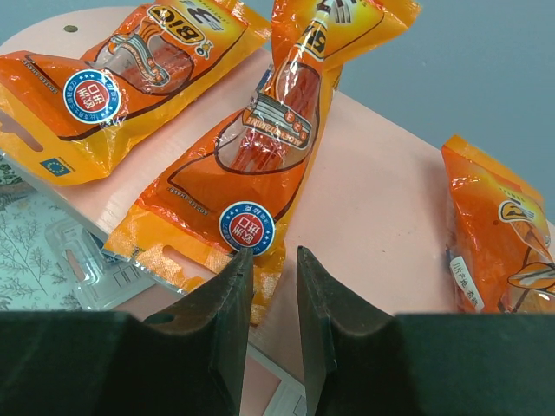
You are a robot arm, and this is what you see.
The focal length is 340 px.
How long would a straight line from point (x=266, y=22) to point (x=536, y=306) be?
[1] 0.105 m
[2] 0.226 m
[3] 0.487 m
[2]

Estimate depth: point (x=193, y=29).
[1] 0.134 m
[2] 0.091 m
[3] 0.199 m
[3]

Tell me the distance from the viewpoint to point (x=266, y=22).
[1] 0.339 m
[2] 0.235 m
[2]

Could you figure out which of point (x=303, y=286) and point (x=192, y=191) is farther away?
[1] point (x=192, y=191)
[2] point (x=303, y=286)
[1]

